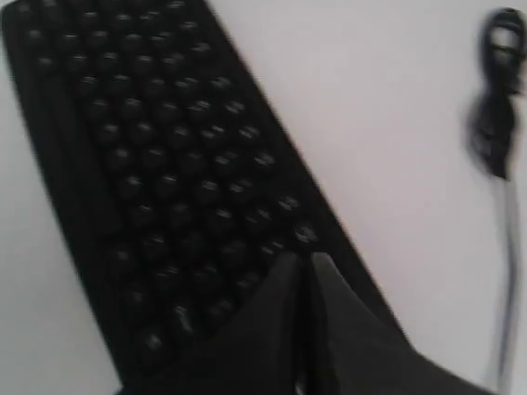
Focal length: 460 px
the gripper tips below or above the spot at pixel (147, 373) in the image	above
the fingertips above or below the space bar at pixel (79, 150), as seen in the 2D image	below
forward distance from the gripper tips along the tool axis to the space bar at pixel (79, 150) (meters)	0.164
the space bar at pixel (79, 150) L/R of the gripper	left
